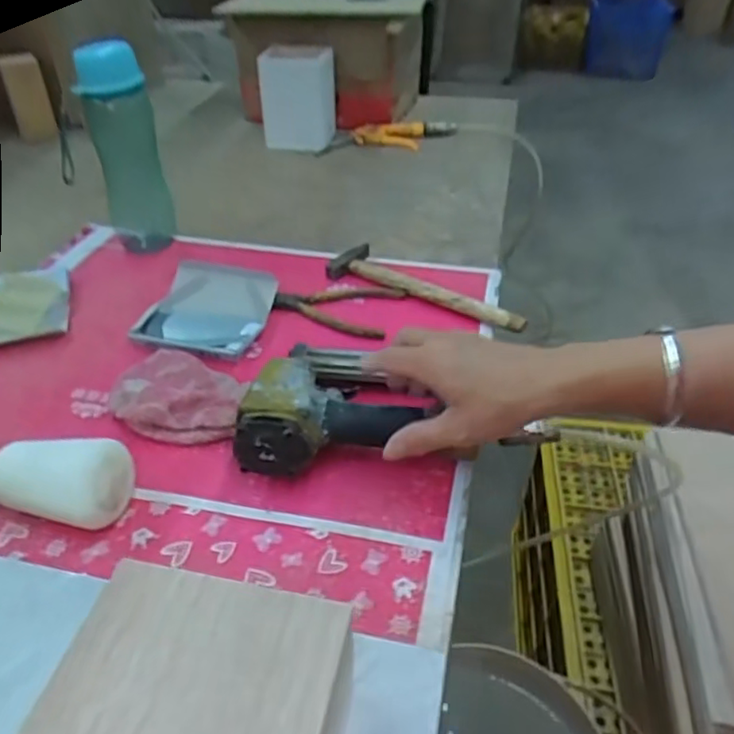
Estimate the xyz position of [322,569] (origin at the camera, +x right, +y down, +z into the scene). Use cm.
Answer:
(-3.2, 14.3, 44.3)

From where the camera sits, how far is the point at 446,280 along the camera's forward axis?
31.55 inches

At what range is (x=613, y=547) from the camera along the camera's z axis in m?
0.727

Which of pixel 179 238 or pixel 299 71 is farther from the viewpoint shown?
pixel 299 71

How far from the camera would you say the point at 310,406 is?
1.631 feet

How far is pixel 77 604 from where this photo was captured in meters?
0.408

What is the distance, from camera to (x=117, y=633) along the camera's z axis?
0.982 feet

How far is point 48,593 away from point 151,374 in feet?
0.756

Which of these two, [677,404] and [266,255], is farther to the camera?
[266,255]

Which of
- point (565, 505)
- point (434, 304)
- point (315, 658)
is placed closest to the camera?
point (315, 658)

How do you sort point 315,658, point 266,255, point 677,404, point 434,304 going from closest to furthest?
1. point 315,658
2. point 677,404
3. point 434,304
4. point 266,255

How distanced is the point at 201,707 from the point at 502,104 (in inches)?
51.09

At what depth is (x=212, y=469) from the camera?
1.734 ft

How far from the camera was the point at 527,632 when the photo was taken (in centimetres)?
109.1

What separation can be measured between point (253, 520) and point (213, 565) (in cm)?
4.5

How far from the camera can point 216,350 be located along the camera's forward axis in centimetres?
64.2

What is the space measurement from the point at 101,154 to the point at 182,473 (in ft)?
1.526

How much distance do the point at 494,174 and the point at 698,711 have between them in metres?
0.815

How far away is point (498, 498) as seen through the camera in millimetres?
1314

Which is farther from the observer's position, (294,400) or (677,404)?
(294,400)

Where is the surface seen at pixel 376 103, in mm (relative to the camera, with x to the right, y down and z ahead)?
(17, -495, 1185)

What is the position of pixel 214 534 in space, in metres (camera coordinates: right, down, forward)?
(-0.113, 0.124, 0.469)

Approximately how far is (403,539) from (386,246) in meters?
0.447
